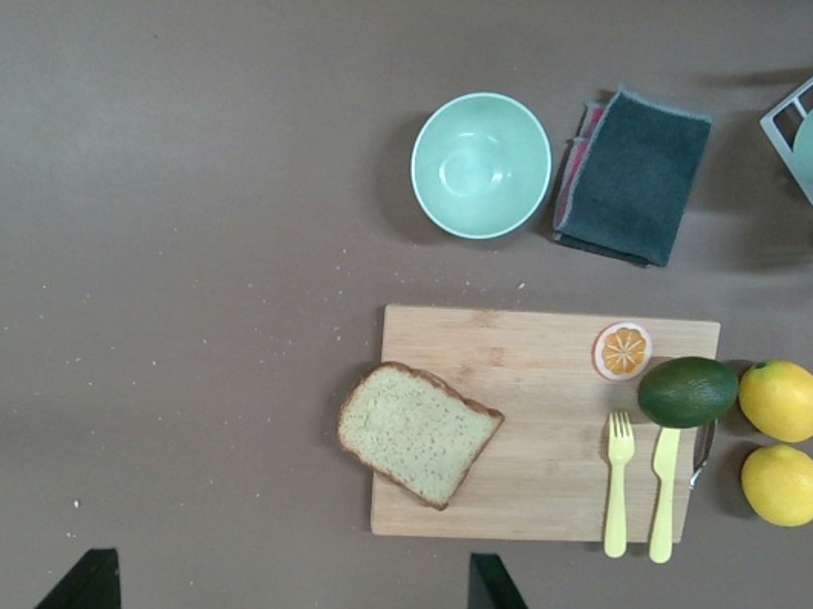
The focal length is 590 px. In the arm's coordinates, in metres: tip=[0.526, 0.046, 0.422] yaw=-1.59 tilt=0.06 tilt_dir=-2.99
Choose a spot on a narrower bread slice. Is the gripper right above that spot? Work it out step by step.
Narrower bread slice: pixel (408, 424)
Where the gripper would land: (318, 337)
Error right in the image: about 0.085 m
Error up in the image: about -0.080 m
Image right, in the arm's axes = (cos(yaw), sin(yaw)) = (cos(-1.59), sin(-1.59)) = (-0.019, -1.000)
Image up, in the arm's axes = (-sin(yaw), cos(yaw)) = (1.000, -0.019)
Move = error right * image right + error up * image up = 0.085 * (-0.019, -1.000) + (-0.080) * (1.000, -0.019) = (-0.082, -0.083) m
New position = tip + move = (0.526, 0.046) + (-0.082, -0.083) = (0.444, -0.037) m
Length of the move = sqrt((-0.082)^2 + (-0.083)^2) = 0.117 m
Lined up (within 0.02 m)? 0.117 >= 0.02, so no
